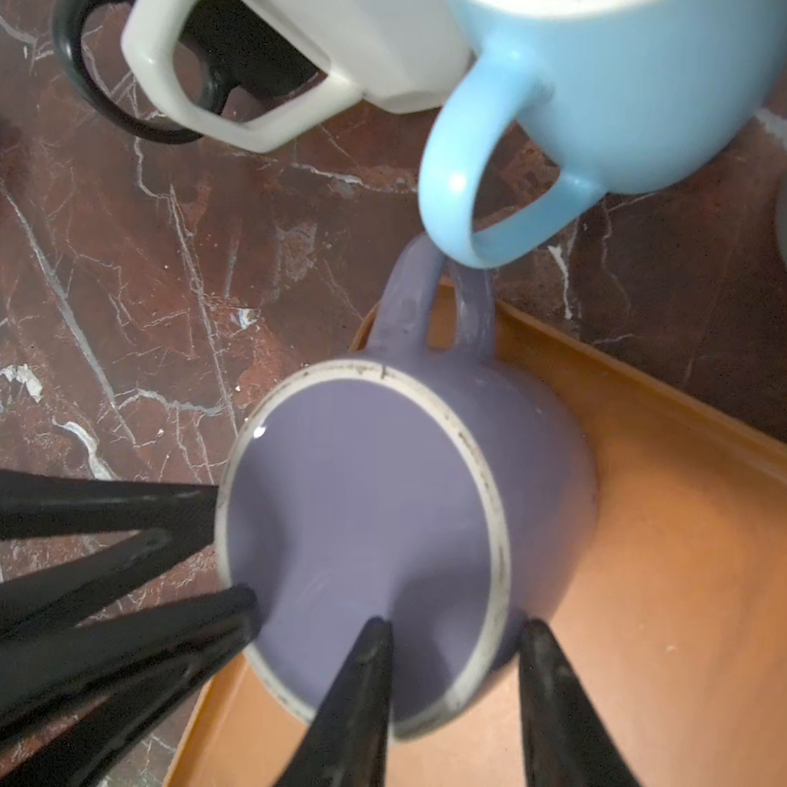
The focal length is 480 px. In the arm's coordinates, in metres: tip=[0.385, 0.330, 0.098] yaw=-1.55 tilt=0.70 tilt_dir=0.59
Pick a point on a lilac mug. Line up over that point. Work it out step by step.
Lilac mug: at (408, 507)
Going straight down, the gripper lands at: (444, 639)
Gap right in the image ≈ -0.006 m
Gap up in the image ≈ 0.024 m
Image right, in the arm's axes = (cos(yaw), sin(yaw)) = (cos(-1.55), sin(-1.55)) = (0.021, -1.000)
Image up, in the arm's axes = (-sin(yaw), cos(yaw)) = (1.000, 0.021)
Move = gap right × image right + gap up × image up = -0.006 × (0.021, -1.000) + 0.024 × (1.000, 0.021) = (0.024, 0.007) m
New position = tip + move = (0.385, 0.330) + (0.024, 0.007) = (0.409, 0.337) m
Distance to move = √(0.024² + 0.007²) = 0.025 m
Lined up already (within 0.02 m)? 0.025 ≥ 0.02, so no
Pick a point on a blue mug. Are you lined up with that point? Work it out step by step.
Blue mug: at (633, 44)
Going straight down, the gripper lands at: (444, 639)
Gap right in the image ≈ 0.040 m
Gap up in the image ≈ 0.097 m
Image right, in the arm's axes = (cos(yaw), sin(yaw)) = (cos(-1.55), sin(-1.55)) = (0.021, -1.000)
Image up, in the arm's axes = (-sin(yaw), cos(yaw)) = (1.000, 0.021)
Move = gap right × image right + gap up × image up = 0.040 × (0.021, -1.000) + 0.097 × (1.000, 0.021) = (0.098, -0.038) m
New position = tip + move = (0.385, 0.330) + (0.098, -0.038) = (0.483, 0.292) m
Distance to move = √(0.098² + (-0.038)²) = 0.105 m
Lined up (within 0.02 m)? 0.105 ≥ 0.02, so no
